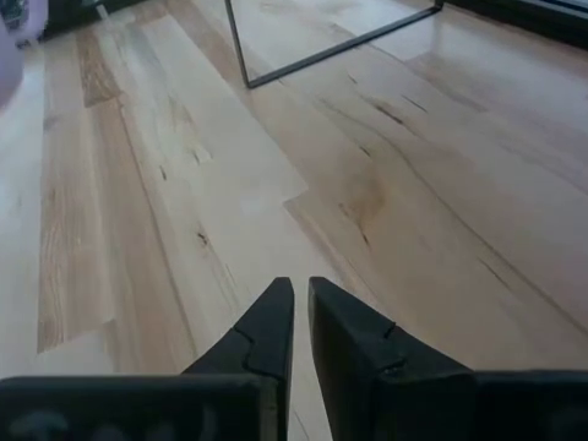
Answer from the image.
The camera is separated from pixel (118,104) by 14.6 inches.
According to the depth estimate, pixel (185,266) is 8.7 inches from the camera.
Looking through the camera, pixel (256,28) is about 17.1 inches away.
